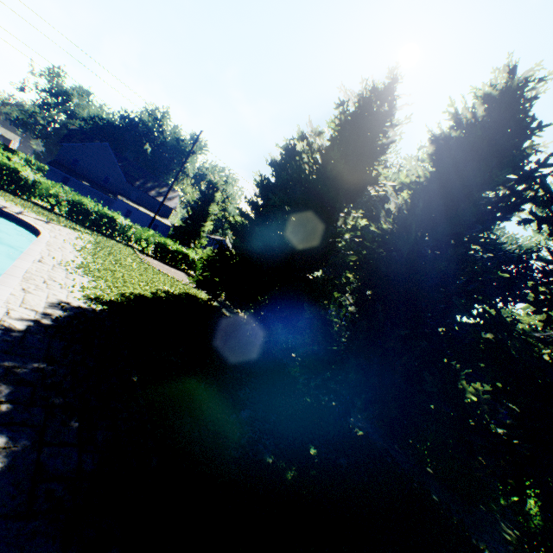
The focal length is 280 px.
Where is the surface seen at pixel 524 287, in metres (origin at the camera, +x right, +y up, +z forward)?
(23.70, -1.03, 26.47)

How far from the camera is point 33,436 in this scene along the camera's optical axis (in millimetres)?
3141

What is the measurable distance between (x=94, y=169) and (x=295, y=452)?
59151 millimetres

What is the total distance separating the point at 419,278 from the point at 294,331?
6005mm

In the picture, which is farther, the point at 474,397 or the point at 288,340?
the point at 288,340

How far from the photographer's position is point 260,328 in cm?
1129

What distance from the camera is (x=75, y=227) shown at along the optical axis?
18156 mm

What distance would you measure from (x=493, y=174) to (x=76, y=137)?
205 ft

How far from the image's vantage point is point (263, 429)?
5883mm

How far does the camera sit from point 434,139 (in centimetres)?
917

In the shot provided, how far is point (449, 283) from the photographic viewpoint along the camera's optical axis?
25.6 ft

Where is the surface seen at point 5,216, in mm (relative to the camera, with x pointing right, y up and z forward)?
(-12529, 2778, 12789)

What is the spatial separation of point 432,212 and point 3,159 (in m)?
25.6

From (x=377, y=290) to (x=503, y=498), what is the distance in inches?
228

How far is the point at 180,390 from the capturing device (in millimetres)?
5613

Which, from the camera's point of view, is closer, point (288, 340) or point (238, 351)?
point (238, 351)

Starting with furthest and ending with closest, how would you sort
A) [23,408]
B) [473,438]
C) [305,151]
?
[305,151] → [473,438] → [23,408]

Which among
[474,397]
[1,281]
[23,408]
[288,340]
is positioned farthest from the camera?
[288,340]

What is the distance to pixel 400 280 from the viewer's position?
7203 millimetres

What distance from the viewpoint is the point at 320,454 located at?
5957mm

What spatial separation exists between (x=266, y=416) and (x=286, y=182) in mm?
12031

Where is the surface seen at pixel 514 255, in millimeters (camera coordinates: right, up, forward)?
(21429, 1906, 24891)
